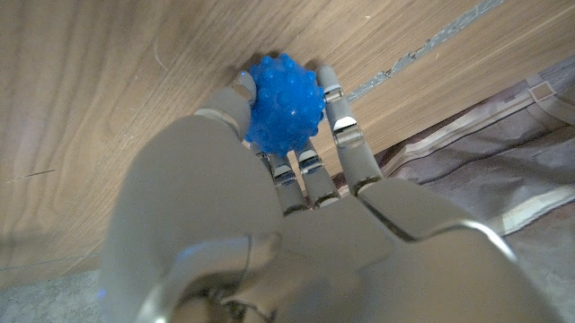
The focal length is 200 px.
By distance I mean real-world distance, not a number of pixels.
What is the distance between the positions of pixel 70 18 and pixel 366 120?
0.285 metres

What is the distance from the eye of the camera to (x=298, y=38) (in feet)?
0.449

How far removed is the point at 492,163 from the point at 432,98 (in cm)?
18.4

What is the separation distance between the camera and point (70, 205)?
235mm

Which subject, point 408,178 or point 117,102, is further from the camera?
point 408,178

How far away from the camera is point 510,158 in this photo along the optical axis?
13.16 inches

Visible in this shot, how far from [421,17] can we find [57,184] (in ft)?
1.144

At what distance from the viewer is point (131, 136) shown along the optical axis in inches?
6.67

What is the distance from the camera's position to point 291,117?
0.403ft

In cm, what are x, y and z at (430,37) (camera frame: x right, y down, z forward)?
(12.9, -10.3, 17.5)

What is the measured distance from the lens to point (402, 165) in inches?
16.36

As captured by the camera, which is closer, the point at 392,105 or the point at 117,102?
the point at 117,102

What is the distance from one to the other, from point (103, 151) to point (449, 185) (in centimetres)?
52.0

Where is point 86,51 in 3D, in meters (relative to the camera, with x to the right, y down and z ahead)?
(-0.103, -0.055, 0.106)

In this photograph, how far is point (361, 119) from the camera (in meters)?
0.275

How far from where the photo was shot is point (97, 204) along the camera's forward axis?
253 millimetres

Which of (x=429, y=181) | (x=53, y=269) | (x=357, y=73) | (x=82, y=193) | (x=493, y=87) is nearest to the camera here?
(x=357, y=73)

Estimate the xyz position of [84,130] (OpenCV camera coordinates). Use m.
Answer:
(-0.147, -0.024, 0.149)

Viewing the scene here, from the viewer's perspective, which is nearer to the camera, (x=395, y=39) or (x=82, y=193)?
(x=395, y=39)

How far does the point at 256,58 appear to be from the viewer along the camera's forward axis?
0.140 metres

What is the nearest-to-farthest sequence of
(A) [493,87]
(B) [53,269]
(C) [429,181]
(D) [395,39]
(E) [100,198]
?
(D) [395,39], (E) [100,198], (A) [493,87], (C) [429,181], (B) [53,269]

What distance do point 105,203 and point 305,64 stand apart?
28.9 centimetres

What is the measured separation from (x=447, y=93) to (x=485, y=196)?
0.191 m
